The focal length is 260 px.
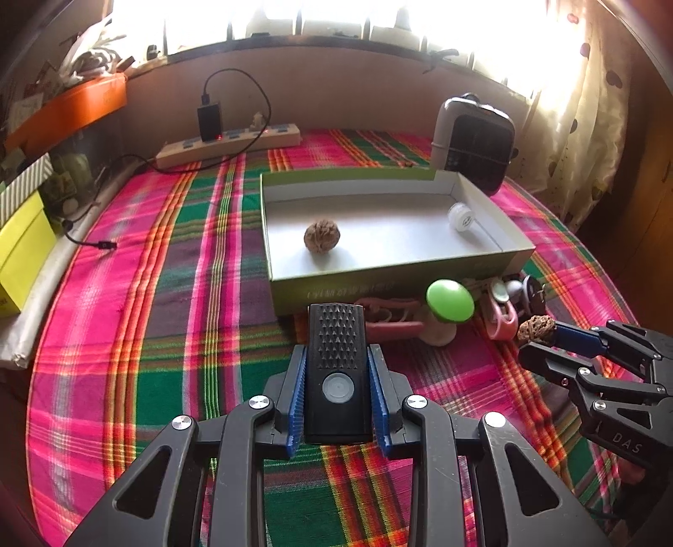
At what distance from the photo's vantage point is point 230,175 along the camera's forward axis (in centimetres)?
30.9

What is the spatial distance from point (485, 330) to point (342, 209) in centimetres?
17.6

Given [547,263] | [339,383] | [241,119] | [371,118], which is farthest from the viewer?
[371,118]

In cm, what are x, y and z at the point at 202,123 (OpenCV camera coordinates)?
(-22.3, -27.1, 32.6)

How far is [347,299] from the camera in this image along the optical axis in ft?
0.559

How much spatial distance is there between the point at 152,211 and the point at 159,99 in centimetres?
32.7

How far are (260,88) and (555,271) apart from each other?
22.90 inches

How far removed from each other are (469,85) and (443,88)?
0.088 meters

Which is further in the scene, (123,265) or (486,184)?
(486,184)

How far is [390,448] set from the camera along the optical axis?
0.065m

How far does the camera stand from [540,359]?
0.387 ft

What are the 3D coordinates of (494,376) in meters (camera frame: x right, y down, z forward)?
(0.110, 0.063, 0.148)

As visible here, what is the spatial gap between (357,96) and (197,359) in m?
0.560

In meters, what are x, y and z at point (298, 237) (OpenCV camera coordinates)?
(-0.033, -0.042, 0.221)

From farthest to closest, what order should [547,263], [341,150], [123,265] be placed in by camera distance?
[341,150] > [547,263] > [123,265]

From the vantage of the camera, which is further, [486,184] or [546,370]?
[486,184]

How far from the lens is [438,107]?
482 mm

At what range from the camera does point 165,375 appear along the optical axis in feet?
0.432

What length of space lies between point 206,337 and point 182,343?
0.018 m

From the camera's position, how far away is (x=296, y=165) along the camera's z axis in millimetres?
334

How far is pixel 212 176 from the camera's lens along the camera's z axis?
0.308 meters

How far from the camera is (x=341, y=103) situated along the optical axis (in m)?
0.453

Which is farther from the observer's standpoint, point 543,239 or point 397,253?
point 543,239
